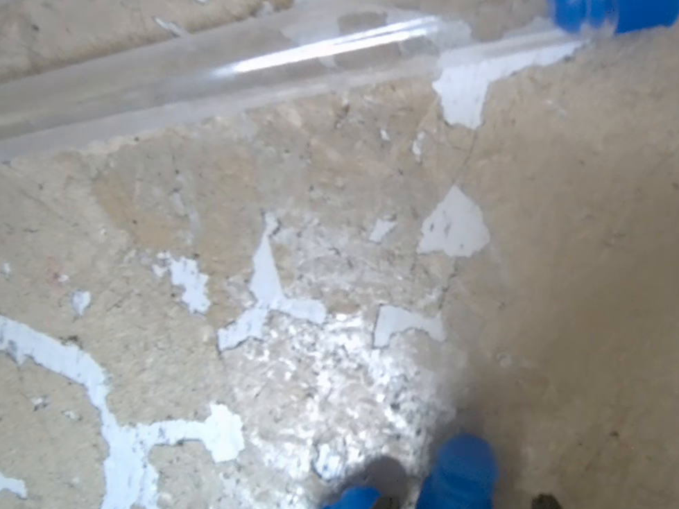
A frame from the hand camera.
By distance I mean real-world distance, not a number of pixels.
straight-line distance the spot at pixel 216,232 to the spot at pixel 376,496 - 66 millimeters
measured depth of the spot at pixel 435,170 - 96 millimeters
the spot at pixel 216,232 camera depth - 117 millimeters
